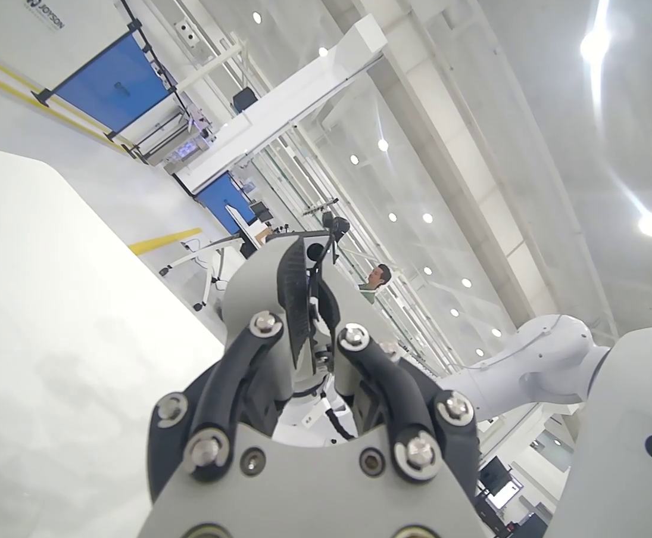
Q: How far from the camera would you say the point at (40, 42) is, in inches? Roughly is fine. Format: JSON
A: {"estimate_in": 72}
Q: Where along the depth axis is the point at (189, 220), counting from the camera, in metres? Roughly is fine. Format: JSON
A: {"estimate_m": 3.95}
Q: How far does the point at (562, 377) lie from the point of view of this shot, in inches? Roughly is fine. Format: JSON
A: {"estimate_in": 18}
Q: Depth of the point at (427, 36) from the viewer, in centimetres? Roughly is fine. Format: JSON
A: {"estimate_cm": 314}
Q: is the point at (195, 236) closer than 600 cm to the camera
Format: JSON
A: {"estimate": true}
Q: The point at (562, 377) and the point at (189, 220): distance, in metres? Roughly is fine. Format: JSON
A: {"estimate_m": 4.30}
